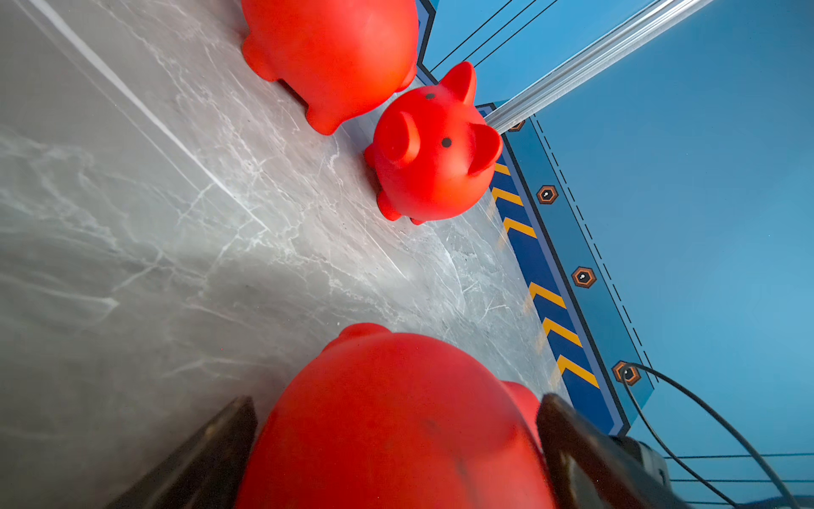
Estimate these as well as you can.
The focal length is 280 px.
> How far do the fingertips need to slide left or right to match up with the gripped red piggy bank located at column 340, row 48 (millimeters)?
34mm left or so.
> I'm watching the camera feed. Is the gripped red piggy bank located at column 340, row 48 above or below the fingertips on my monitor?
In the camera image, the gripped red piggy bank located at column 340, row 48 is above the fingertips.
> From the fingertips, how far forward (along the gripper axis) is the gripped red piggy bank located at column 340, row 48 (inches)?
5.4in or so.
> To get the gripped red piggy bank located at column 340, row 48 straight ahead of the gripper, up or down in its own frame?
It's up.
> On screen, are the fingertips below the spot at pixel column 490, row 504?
No.
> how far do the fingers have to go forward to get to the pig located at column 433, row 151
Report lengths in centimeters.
Looks like 14.9cm.
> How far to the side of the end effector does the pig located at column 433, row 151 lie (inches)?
Roughly 1.0in right for the pig located at column 433, row 151.
